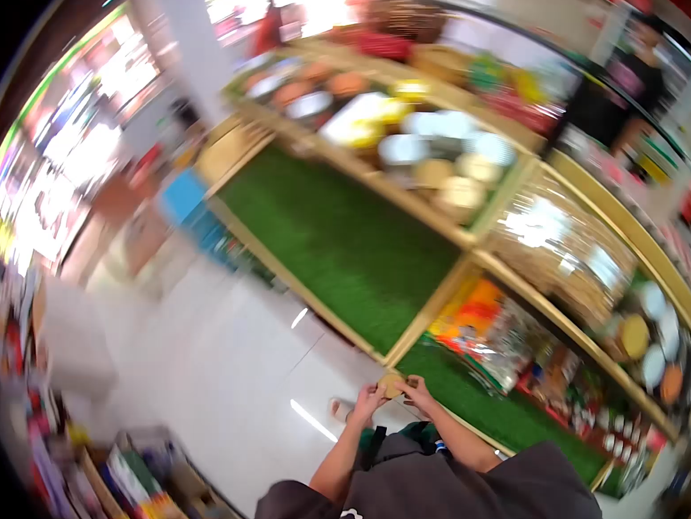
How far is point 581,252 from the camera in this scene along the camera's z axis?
0.424m

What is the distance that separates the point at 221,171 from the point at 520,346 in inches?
63.71

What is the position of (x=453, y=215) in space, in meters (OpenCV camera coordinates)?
(0.227, -0.095, 0.544)

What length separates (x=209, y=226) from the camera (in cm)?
136.0

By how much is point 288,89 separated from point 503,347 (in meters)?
1.042

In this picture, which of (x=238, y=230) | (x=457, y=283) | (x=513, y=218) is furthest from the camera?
(x=238, y=230)

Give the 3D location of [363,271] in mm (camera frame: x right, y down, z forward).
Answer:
(65, 43, 1000)

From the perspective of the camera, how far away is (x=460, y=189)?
0.493 m

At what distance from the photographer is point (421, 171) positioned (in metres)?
0.527

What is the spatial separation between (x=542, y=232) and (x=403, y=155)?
13.26 inches

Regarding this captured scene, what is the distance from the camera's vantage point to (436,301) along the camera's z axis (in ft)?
2.895

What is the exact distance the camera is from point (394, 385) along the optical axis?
2.235 feet

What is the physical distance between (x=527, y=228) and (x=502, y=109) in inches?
14.74

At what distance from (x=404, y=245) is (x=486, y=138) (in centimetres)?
53.5

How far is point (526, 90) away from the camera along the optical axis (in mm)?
470

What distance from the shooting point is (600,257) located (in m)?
0.403

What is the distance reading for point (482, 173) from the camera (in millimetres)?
479

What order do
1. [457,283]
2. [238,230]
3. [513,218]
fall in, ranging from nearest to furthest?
[513,218] < [457,283] < [238,230]

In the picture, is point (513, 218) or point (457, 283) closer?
point (513, 218)

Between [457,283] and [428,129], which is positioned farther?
[457,283]

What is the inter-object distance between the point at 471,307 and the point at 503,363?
22.2cm

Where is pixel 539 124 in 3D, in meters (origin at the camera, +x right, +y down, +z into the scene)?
(0.520, -0.389, 0.549)
